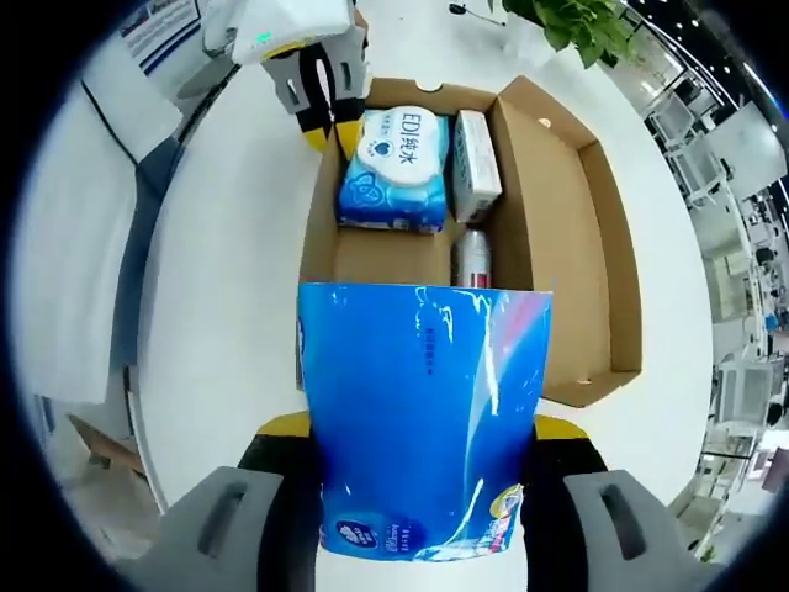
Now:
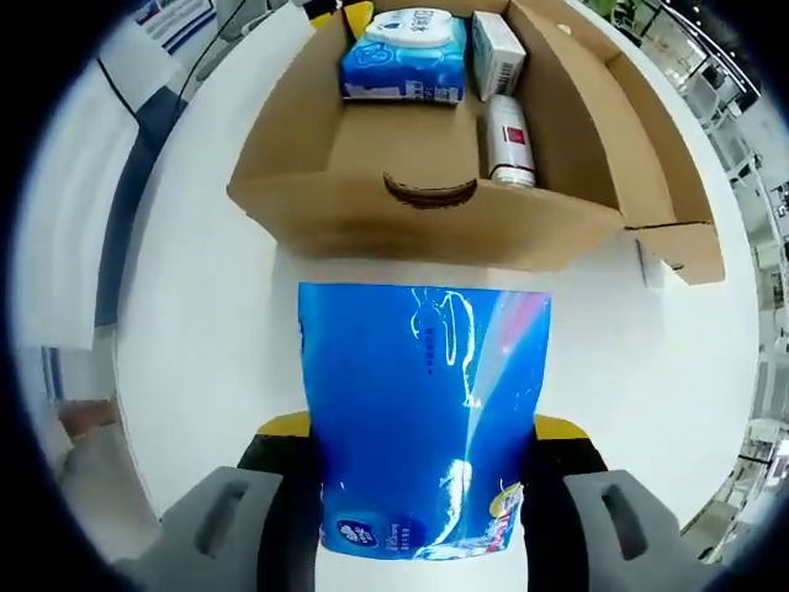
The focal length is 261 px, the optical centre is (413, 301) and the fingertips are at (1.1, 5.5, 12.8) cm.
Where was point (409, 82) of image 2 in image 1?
[397, 219]
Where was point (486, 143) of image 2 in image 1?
[457, 278]
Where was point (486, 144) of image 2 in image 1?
[457, 280]
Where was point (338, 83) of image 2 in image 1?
[334, 211]
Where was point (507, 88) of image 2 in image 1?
[480, 215]
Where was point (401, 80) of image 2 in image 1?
[390, 218]
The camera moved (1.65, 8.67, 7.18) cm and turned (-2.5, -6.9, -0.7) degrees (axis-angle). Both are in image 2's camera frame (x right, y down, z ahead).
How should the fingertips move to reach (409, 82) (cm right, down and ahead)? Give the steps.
In image 1: (397, 219)
Lens distortion: too large to triangulate
Estimated depth ~ 14.7 cm
Right of the camera ~ -0.3 cm
Down from the camera ~ -16.8 cm
Offset = (right, down, depth) - fingertips = (-0.3, -16.8, 14.7) - (1.1, 5.5, 12.8) = (-1.4, -22.3, 1.9) cm
Between the fingers? no
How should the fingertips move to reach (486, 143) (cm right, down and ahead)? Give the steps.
In image 1: (457, 278)
Lens distortion: too large to triangulate
Estimated depth ~ 16.1 cm
Right of the camera ~ 5.4 cm
Down from the camera ~ -11.6 cm
Offset = (right, down, depth) - fingertips = (5.4, -11.6, 16.1) - (1.1, 5.5, 12.8) = (4.3, -17.1, 3.3) cm
Between the fingers? no
